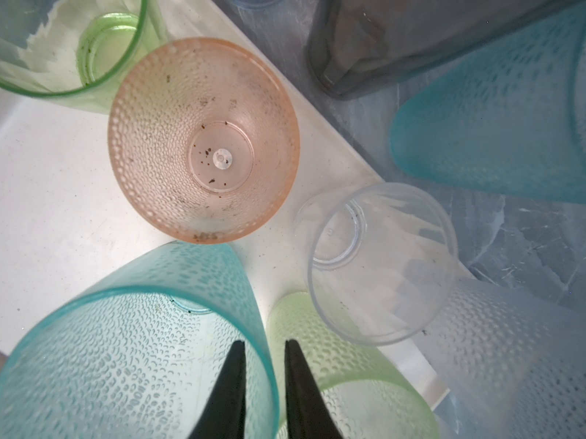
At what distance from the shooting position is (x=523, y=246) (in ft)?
0.79

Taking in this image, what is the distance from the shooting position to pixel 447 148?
142 millimetres

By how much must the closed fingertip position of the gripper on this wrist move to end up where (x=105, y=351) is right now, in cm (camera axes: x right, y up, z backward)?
(-7.3, -0.7, -0.9)

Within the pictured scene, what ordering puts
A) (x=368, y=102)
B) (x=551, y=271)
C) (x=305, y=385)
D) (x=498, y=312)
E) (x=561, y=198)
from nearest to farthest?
(x=305, y=385)
(x=561, y=198)
(x=498, y=312)
(x=368, y=102)
(x=551, y=271)

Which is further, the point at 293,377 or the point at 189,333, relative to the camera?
the point at 189,333

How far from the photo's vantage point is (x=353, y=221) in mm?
196

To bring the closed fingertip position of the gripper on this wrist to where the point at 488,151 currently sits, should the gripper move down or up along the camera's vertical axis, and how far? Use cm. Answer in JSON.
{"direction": "up", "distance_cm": 7.6}

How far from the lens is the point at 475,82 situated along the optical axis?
118mm

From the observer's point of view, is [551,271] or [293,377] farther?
[551,271]

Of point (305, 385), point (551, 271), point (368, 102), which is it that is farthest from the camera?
point (551, 271)

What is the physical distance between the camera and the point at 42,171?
0.475ft

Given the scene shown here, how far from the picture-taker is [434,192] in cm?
21.4

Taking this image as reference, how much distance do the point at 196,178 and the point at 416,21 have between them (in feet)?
0.46

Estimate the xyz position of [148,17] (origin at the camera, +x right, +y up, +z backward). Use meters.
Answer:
(-0.053, 0.069, -0.083)

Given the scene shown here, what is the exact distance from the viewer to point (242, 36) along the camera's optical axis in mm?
151

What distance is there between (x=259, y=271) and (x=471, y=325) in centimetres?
13.2

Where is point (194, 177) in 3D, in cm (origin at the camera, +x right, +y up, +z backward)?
(-6.8, 2.7, -16.4)

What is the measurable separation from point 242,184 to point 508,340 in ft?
0.54

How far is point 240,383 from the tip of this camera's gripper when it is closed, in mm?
22

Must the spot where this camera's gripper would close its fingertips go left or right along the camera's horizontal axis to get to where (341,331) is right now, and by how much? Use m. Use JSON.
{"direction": "right", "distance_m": 0.032}

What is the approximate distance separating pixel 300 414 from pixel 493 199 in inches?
9.50

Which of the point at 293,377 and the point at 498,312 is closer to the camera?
the point at 293,377

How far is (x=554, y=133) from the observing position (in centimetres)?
9.1

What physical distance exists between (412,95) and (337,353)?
18.2 centimetres

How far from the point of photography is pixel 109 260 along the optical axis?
162 mm

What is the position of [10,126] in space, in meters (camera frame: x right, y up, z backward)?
(-0.179, 0.055, -0.137)

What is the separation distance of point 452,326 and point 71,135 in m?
0.26
